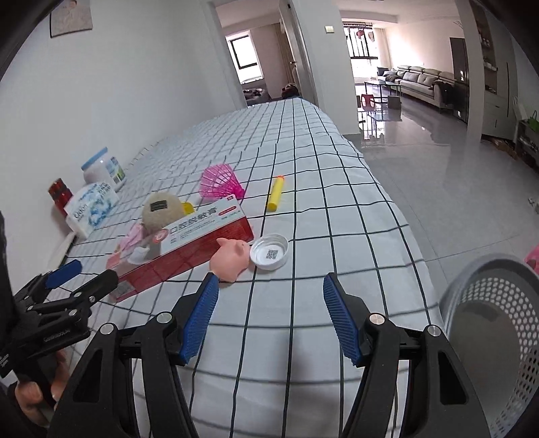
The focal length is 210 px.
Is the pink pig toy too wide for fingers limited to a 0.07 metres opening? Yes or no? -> no
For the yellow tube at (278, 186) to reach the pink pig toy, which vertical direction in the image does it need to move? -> down
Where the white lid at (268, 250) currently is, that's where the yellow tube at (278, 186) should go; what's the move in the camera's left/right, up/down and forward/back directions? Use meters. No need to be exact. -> left: 0.01 metres, down: 0.08 metres, back: 0.07 metres
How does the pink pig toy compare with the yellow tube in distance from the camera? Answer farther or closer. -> closer
